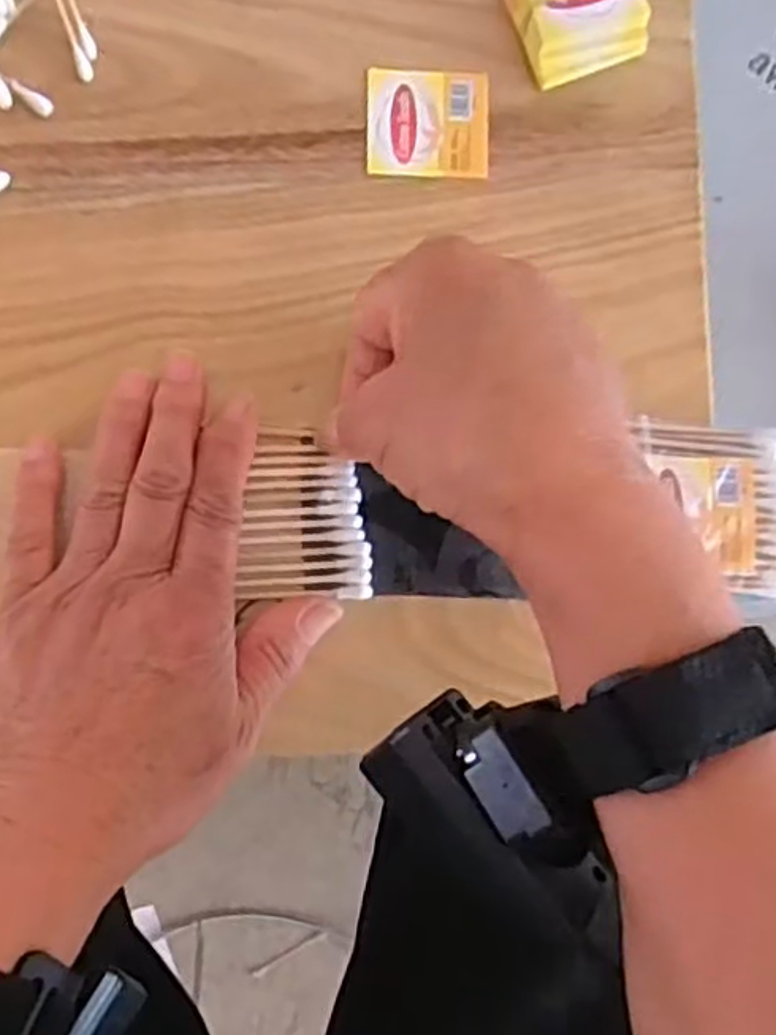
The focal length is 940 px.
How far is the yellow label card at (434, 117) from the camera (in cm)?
33.6
